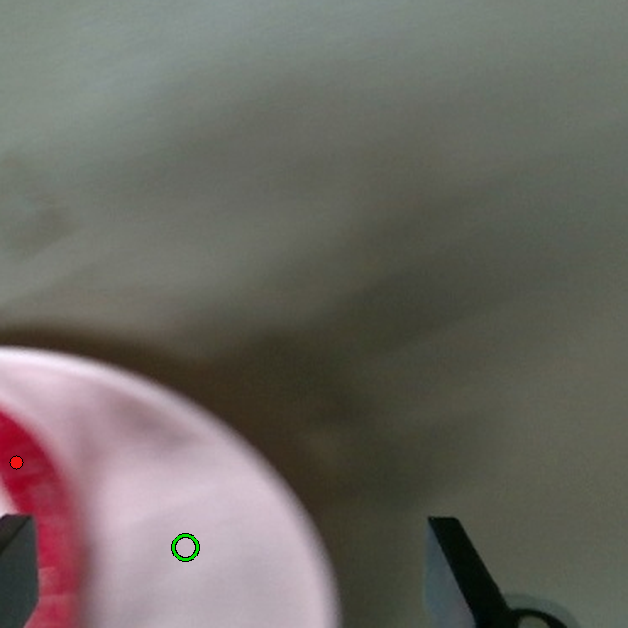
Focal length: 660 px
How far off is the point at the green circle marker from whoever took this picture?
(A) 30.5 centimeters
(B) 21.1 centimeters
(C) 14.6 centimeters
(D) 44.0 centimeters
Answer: (B) 21.1 centimeters
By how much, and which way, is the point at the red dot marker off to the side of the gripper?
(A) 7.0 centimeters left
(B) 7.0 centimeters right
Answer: (A) 7.0 centimeters left
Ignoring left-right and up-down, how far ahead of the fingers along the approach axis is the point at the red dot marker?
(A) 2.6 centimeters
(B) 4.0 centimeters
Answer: (B) 4.0 centimeters
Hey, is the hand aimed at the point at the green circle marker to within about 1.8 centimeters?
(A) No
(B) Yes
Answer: (A) No
